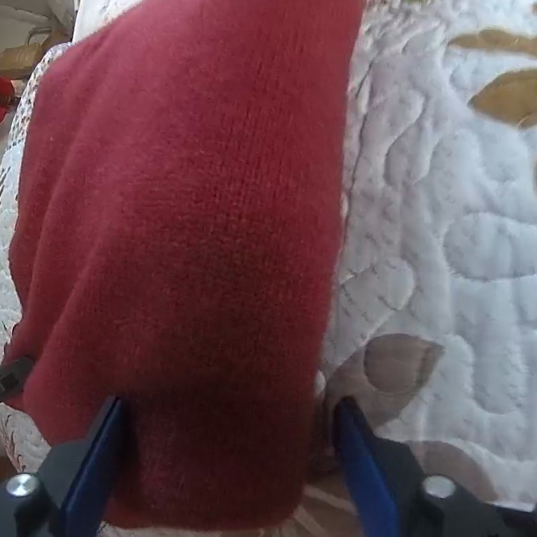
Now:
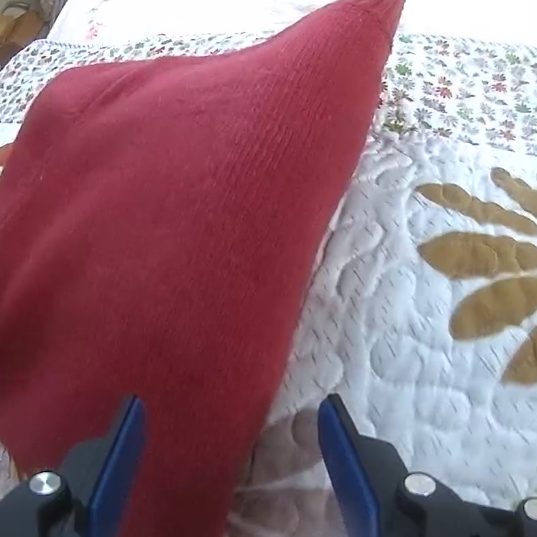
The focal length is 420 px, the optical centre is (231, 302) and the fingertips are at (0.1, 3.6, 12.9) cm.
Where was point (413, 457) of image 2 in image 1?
[528, 379]
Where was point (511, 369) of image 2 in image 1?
out of view
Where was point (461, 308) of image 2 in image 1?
out of view
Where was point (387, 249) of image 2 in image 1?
[433, 115]
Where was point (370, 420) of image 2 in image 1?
[461, 337]
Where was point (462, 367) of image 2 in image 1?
out of view
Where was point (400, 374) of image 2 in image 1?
[487, 267]
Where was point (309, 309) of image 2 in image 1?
[357, 212]
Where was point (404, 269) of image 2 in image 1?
[459, 132]
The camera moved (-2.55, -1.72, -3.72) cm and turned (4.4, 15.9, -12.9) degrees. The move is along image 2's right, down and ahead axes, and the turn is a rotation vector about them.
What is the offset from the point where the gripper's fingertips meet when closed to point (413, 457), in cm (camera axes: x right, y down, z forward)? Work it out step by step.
Same point in image 1: (528, 379)
Lens distortion: too large to triangulate
Depth: about 14.3 cm
Right of the camera: about 7.0 cm
Down from the camera: about 6.0 cm
Offset = (right, down, depth) - fingertips = (7.0, 6.0, 14.3) - (0.1, 3.6, 12.9) = (6.9, 2.4, 1.4) cm
Between the fingers? no
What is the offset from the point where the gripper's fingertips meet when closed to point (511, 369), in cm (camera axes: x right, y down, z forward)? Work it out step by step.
Same point in image 1: out of view, so can't triangulate
Depth: about 13.4 cm
Right of the camera: about 10.8 cm
Down from the camera: about 2.6 cm
Offset = (right, down, depth) - fingertips = (10.8, 2.6, 13.4) - (0.1, 3.6, 12.9) = (10.7, -1.0, 0.5) cm
Between the fingers? no
